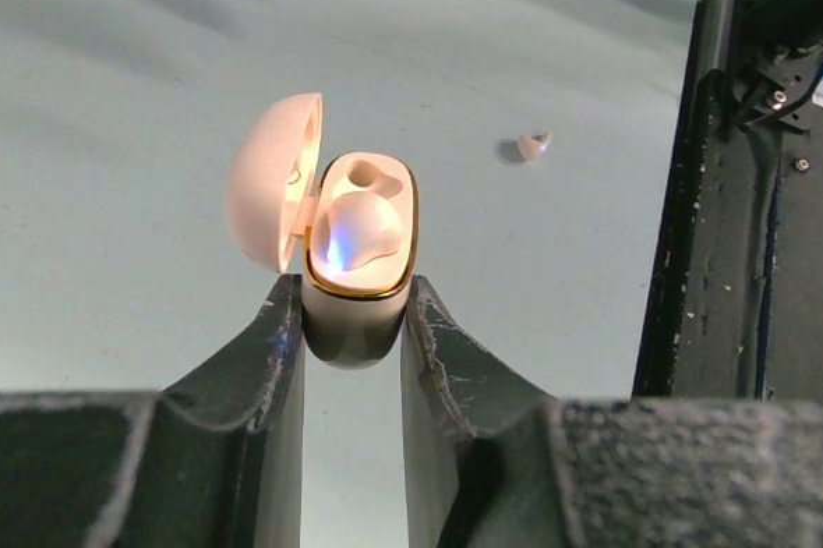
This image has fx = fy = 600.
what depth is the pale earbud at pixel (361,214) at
Somewhere near 11.2cm.

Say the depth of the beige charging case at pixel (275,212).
That's 11.6cm.

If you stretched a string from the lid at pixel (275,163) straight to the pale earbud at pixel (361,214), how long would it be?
Around 2.1cm.

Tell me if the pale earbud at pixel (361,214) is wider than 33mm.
no

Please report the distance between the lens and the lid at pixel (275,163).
Its depth is about 11.9cm.

